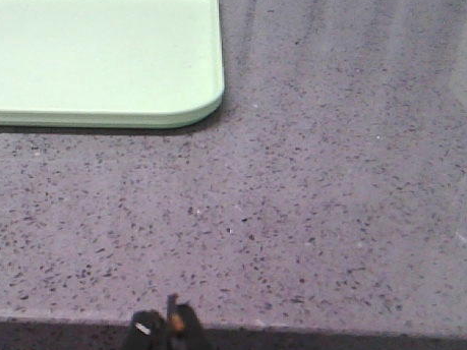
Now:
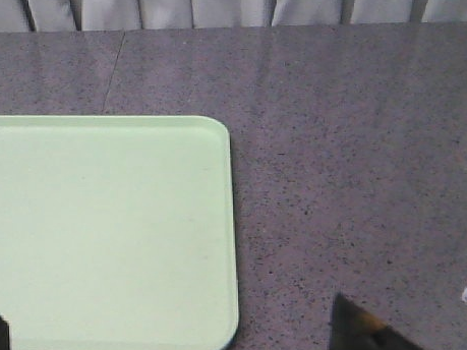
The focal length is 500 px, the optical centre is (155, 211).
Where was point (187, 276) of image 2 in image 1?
[169, 77]
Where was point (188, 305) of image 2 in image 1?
[170, 94]
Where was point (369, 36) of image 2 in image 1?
out of view
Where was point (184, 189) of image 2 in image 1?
[169, 28]
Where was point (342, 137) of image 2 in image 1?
[333, 2]
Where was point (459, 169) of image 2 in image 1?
[453, 18]
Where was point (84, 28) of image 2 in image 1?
out of view
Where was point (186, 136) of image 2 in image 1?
out of view
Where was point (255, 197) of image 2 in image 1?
[244, 35]
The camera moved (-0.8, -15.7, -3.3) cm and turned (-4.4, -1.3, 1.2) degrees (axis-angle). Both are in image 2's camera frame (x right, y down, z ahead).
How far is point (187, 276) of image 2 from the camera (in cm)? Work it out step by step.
In image 1: (169, 77)
Lens distortion: small
Corrected for the turn = (169, 77) rotated by (4.4, 1.3, -1.2) degrees = (178, 34)
Disparity in y = 34 - 276 = -242 px
Pixels from centre = 34 - 211 = -177 px
Depth = (focal length × move down - pixels from centre × move ahead) / disparity = (500 × (-15.7) - (-177) × (-3.3)) / (-242) = (-7850 - 584.1) / (-242) = -8434.1 / (-242) = 34.9 cm
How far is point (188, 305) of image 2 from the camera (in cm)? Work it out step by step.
In image 1: (170, 94)
Lens distortion: small
Corrected for the turn = (170, 94) rotated by (4.4, 1.3, -1.2) degrees = (179, 52)
Disparity in y = 52 - 305 = -253 px
Pixels from centre = 52 - 211 = -159 px
Depth = (focal length × move down - pixels from centre × move ahead) / disparity = (500 × (-15.7) - (-159) × (-3.3)) / (-253) = (-7850 - 524.7) / (-253) = -8374.7 / (-253) = 33.1 cm
